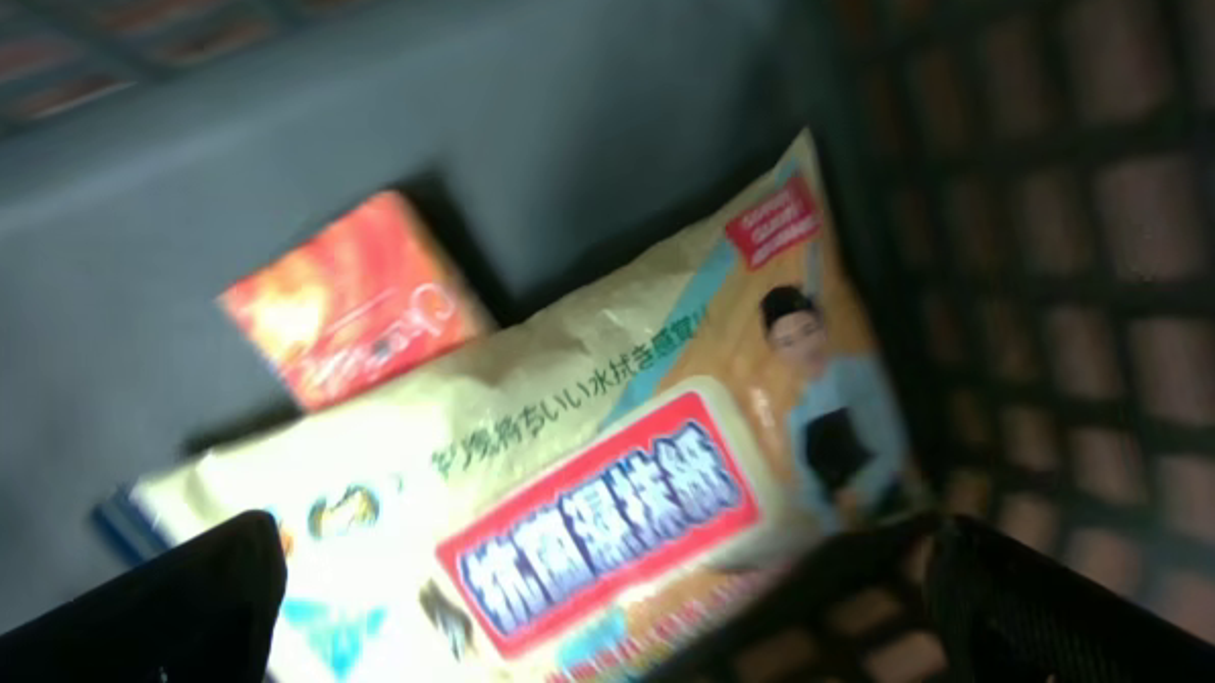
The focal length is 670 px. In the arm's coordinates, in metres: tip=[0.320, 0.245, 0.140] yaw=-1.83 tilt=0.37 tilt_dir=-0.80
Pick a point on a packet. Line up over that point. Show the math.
Packet: pixel (543, 506)
Spot straight below the gripper: (535, 402)
Error right in the picture ≈ 0.002 m
Error up in the picture ≈ -0.030 m
Picture right, in the arm's axes = (cos(yaw), sin(yaw)) = (cos(-1.83), sin(-1.83)) = (-0.256, -0.967)
Picture up, in the arm's axes = (-sin(yaw), cos(yaw)) = (0.967, -0.256)
Move = error right · picture right + error up · picture up = 0.002 · (-0.256, -0.967) + (-0.030) · (0.967, -0.256) = (-0.030, 0.006) m
New position = tip + move = (0.320, 0.245) + (-0.030, 0.006) = (0.290, 0.251) m
Distance to move = √((-0.030)² + 0.006²) = 0.031 m
Lined up already (within 0.02 m)? 0.031 ≥ 0.02, so no
